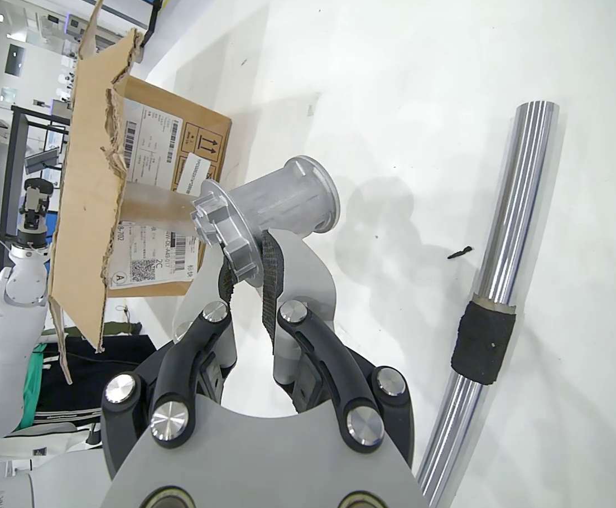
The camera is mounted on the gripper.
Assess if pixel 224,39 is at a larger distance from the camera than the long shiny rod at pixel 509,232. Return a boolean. true
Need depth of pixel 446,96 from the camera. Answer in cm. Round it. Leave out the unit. 14
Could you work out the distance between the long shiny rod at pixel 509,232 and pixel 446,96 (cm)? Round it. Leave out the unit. 8
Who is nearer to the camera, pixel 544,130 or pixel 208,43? pixel 544,130
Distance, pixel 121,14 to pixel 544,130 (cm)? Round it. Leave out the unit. 514
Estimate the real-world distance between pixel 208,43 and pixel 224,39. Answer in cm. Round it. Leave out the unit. 6
